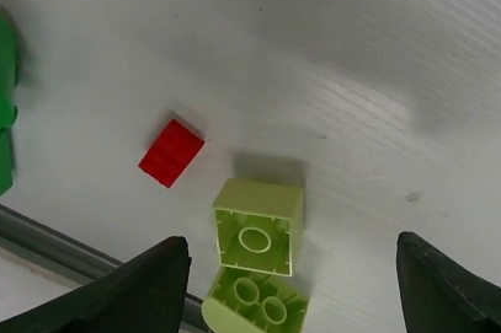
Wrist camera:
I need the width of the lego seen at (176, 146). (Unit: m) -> ~0.016 m.
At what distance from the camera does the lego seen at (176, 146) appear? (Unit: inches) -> ~7.5 in.
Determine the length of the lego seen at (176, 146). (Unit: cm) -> ~2.5 cm.
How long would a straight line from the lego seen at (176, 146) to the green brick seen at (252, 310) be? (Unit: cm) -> ~8.2 cm.
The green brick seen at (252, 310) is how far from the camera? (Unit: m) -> ~0.219 m.
